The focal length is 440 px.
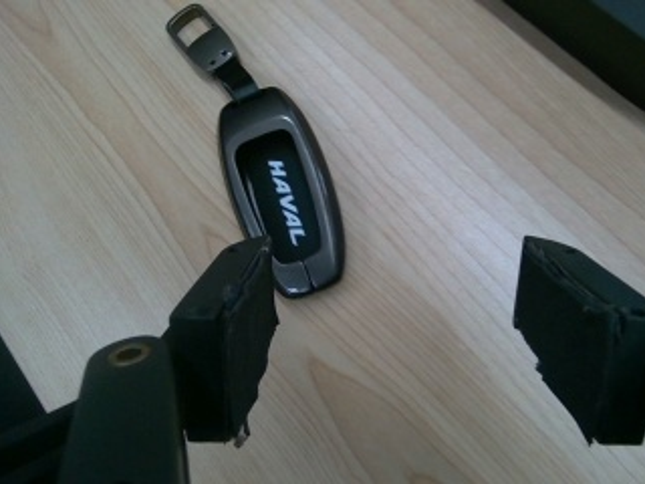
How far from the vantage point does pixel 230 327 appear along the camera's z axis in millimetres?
71

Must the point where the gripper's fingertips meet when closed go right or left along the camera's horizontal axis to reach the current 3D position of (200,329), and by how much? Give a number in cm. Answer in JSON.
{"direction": "left", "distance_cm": 3.7}

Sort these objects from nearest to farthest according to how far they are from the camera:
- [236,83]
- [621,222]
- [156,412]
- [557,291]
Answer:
1. [156,412]
2. [557,291]
3. [621,222]
4. [236,83]

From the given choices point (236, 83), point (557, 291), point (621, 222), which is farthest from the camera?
point (236, 83)

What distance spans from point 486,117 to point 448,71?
27 mm

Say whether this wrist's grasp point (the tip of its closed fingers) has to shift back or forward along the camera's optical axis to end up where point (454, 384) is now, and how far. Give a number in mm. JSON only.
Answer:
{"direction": "forward", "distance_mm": 51}

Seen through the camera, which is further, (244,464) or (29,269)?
(29,269)

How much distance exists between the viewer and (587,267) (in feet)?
0.261

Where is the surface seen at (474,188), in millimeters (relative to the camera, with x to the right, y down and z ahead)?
(63, -22, 175)

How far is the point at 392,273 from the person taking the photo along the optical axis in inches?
6.90

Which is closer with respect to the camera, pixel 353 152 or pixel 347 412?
pixel 347 412

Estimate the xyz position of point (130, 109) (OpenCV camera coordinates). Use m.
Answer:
(-0.091, -0.063, 0.215)

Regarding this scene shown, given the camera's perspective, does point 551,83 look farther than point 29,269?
No

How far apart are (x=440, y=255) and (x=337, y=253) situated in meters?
0.042

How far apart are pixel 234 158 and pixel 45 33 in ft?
0.460

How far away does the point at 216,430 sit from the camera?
0.232ft

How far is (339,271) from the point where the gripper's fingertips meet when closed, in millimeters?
57

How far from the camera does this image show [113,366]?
0.066 m

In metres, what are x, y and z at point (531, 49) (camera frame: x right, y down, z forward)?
(0.090, -0.083, 0.181)

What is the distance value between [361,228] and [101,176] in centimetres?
12.4

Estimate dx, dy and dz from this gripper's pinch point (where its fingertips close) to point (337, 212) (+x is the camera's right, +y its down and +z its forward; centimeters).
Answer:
(-1.2, -1.8, 6.1)

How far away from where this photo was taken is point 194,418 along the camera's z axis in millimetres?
71

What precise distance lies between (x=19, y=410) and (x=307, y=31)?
208 millimetres

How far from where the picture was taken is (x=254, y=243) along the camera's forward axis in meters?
0.097

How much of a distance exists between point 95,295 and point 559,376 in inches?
7.38

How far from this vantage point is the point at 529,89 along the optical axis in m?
0.178

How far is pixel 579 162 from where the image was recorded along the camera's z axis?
168mm
